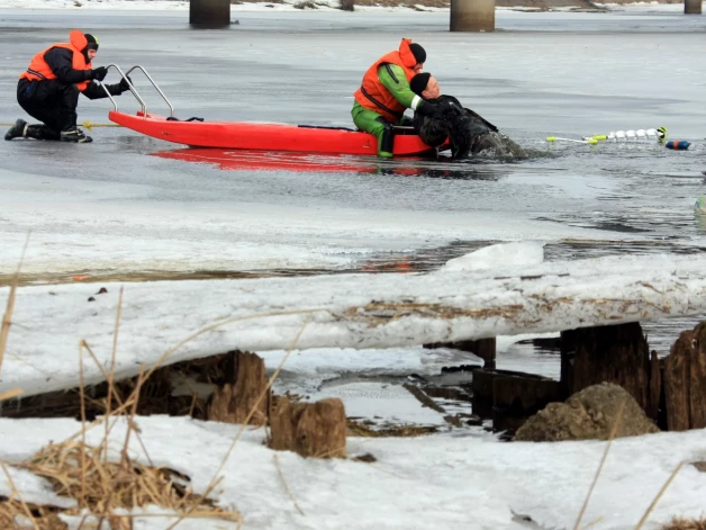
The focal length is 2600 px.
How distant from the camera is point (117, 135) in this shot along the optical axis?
28309mm

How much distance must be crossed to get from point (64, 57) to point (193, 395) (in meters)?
19.0

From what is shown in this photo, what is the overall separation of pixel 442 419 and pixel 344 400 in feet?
1.61

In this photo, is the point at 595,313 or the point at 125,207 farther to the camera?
the point at 125,207

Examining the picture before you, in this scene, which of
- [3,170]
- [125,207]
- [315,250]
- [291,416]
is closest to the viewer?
[291,416]

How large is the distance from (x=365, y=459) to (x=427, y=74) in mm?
16909

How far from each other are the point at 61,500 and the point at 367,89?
19510mm

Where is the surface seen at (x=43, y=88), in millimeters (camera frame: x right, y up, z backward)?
(-3094, 1763, -25980)

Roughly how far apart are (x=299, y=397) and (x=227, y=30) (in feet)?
235

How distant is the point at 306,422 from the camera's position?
669cm

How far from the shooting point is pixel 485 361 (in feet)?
31.3

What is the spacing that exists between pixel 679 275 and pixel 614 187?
40.2 feet

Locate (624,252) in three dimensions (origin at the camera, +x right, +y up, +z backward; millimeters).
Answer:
(1457, 66, -13955)

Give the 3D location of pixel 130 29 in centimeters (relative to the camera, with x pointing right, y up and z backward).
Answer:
(-643, 680, -7530)

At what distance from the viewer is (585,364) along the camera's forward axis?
8.14 m

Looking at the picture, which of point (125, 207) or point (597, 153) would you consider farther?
point (597, 153)

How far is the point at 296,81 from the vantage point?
40.4 m

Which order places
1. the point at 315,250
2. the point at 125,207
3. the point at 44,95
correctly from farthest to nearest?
the point at 44,95, the point at 125,207, the point at 315,250

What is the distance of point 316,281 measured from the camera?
851 centimetres

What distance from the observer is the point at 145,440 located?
21.2 ft

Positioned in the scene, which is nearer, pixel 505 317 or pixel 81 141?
pixel 505 317

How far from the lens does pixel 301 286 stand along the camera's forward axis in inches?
327

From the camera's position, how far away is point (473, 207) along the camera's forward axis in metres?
18.1
